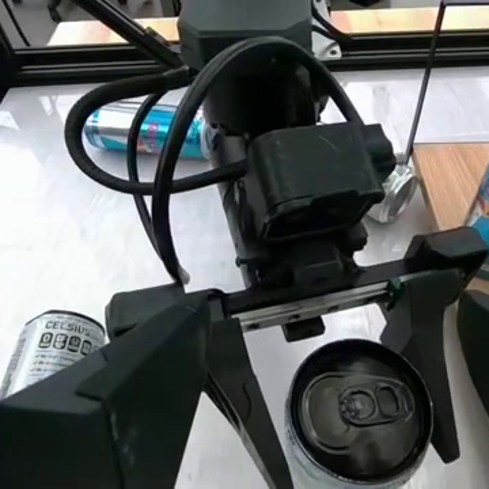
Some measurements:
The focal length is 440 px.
Would a coin placed midway between the blue can near 109,122 and the black-topped can near 359,420 be on the left of the black-topped can near 359,420 in the photo?
=> Yes.
Would you disagree or agree with calling it a mistake to say the blue can near 109,122 is left of the gripper from the camera's view?
=> Disagree.
If a cord tied at the lens exactly reached the black-topped can near 359,420, would it be too short for the blue can near 109,122?
=> Yes.
If you read the image row by row starting at the top edge, which of the blue can near 109,122 or the black-topped can near 359,420 comes up first?
=> The blue can.
